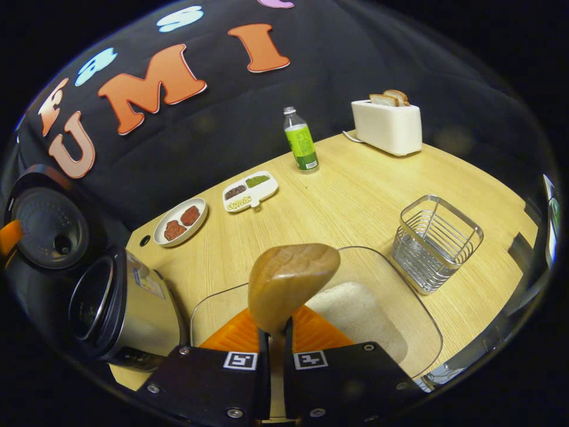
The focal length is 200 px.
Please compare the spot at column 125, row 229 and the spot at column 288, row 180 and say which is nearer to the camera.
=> The spot at column 288, row 180
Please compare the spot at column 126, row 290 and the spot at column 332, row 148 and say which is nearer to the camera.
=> The spot at column 126, row 290
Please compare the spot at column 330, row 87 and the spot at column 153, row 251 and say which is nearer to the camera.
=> The spot at column 153, row 251
